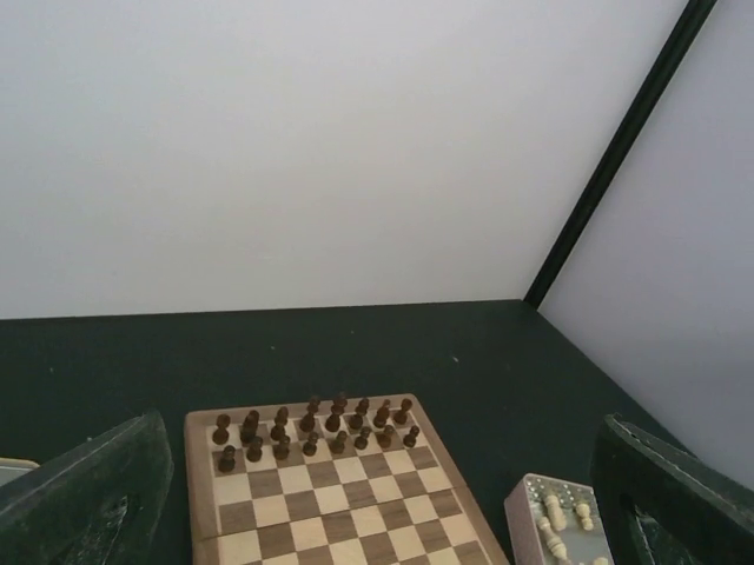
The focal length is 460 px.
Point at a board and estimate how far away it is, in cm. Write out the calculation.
Pixel: (372, 505)
Endpoints: (189, 479), (462, 479)
Span in the image = 462 - 189 = 273 px
True span ≈ 29.1 cm
Depth = focal length × true span / span in the image = 460 × 29.1 / 273 = 49.0 cm
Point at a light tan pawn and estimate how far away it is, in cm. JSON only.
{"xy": [554, 542], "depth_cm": 50.2}
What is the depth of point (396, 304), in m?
0.885
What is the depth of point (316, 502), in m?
0.450
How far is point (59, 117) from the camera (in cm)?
48.2
